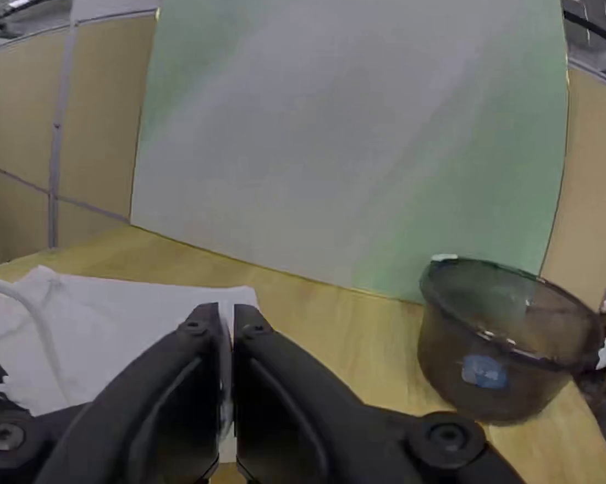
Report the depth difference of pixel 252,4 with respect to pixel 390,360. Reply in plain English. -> The difference in camera distance, pixel 252,4 minus pixel 390,360, is 0.085 m.
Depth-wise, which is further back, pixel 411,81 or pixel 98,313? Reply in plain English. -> Looking at pixel 411,81 and pixel 98,313, the one further back is pixel 411,81.
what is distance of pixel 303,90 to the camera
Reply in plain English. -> From the lens, pixel 303,90 is about 0.660 m away.
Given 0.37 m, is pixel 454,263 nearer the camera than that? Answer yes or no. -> No
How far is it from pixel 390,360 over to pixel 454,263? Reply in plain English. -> From pixel 390,360 to pixel 454,263 it is 0.232 m.
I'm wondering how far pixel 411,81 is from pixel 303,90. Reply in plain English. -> Straight-line distance, pixel 303,90 to pixel 411,81: 0.251 m.
